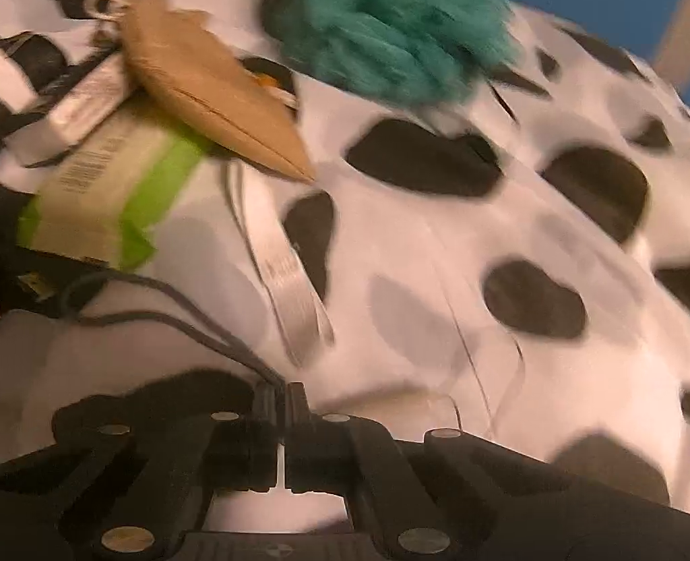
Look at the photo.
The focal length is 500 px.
- What is the Euclidean distance between the spot at <462, 500> and the spot at <449, 34>? Give it in m. Format: JSON
- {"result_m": 0.227}
- How far from the camera would you say the spot at <462, 500> is? Give it in m. Format: JSON
- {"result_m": 0.072}
- distance camera the spot at <114, 415>
Give it in m. Format: JSON
- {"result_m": 0.146}
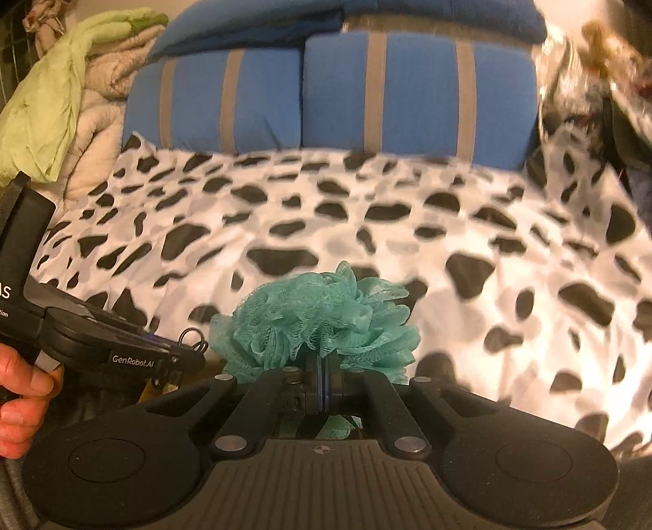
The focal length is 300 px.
- What is the Euclidean distance between the spot at <379, 303> and the spot at <243, 72>? Give it in m. Format: JSON
- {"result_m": 0.787}
- How far from the camera would you say the spot at <379, 303> is? Give it in m. Format: JSON
- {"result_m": 0.148}
- distance camera the spot at <296, 213>
Give it in m. Format: JSON
- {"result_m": 0.523}
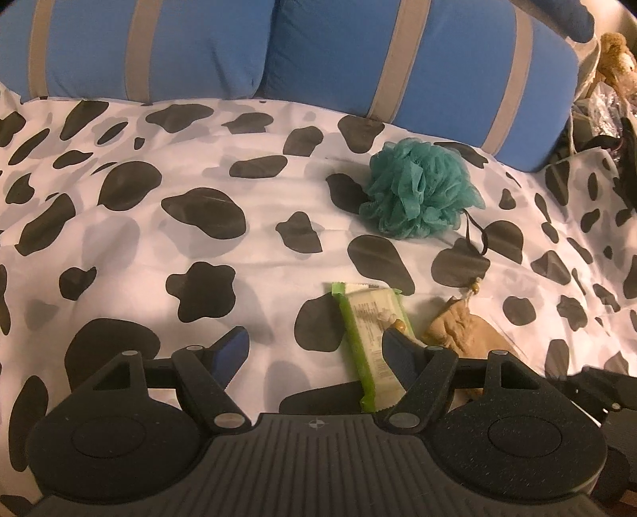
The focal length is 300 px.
- What is the Euclidean distance between the spot at <507, 372> and the spot at <498, 320>? Give it in m. Format: JSON
- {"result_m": 0.232}
- How far from the camera would you say the spot at <218, 253> is? Give it in m. Format: JSON
- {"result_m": 0.253}
- distance camera the spot at <429, 37>
Give it in m. Format: JSON
- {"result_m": 0.318}
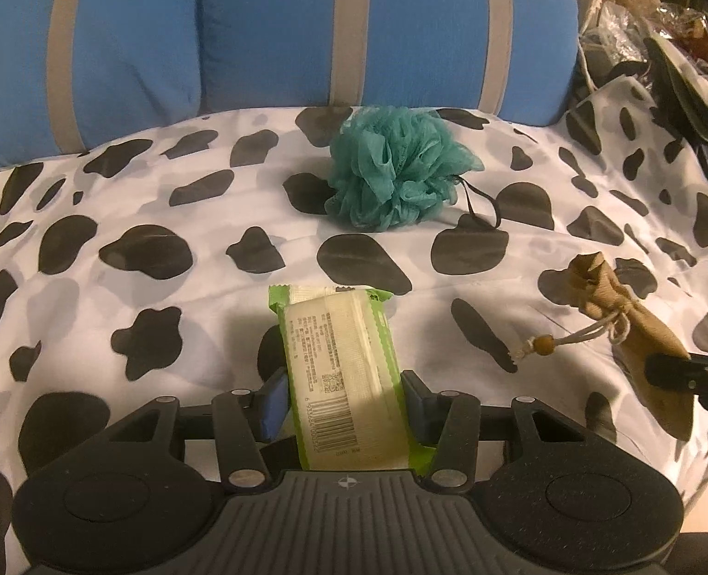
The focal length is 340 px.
- What is the Euclidean distance between the spot at <310, 278> and the spot at <152, 451>? Give it in m. Format: JSON
- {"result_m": 0.196}
- How far from the camera would you say the spot at <95, 303> is? Give it in m. Format: JSON
- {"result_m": 0.208}
- distance camera the spot at <120, 87>
Give it in m. Format: JSON
- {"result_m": 0.299}
